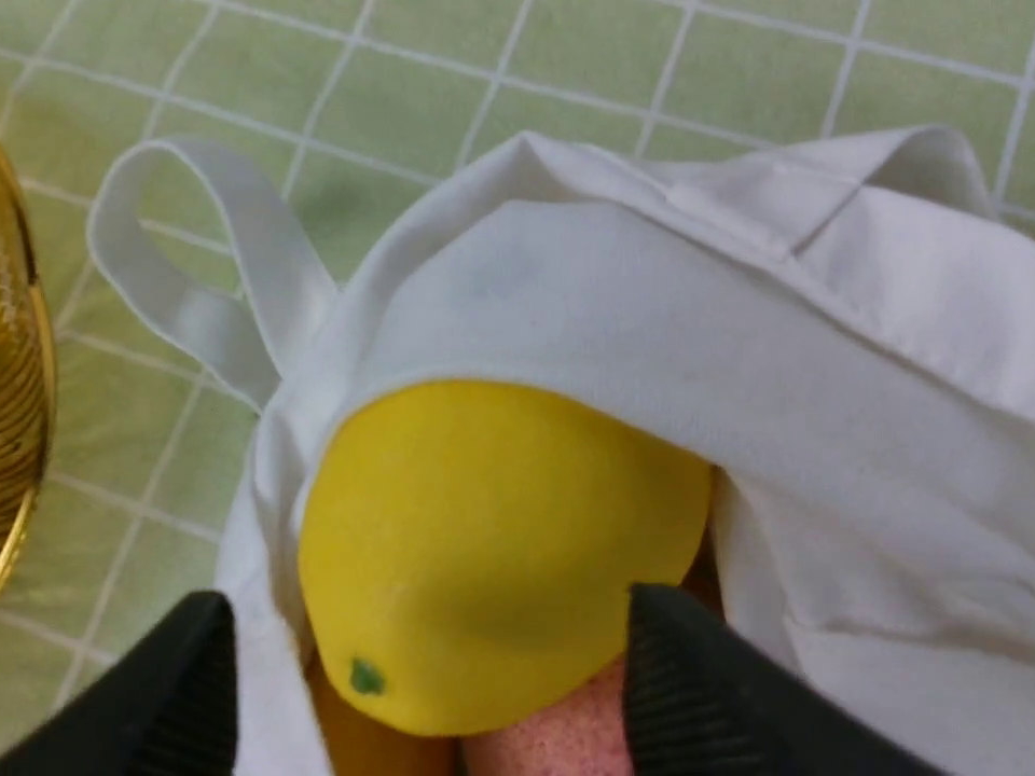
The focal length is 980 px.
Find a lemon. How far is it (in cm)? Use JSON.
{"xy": [493, 539], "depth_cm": 16.2}
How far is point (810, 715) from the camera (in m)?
0.087
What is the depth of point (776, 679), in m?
0.094
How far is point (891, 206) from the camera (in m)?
0.191
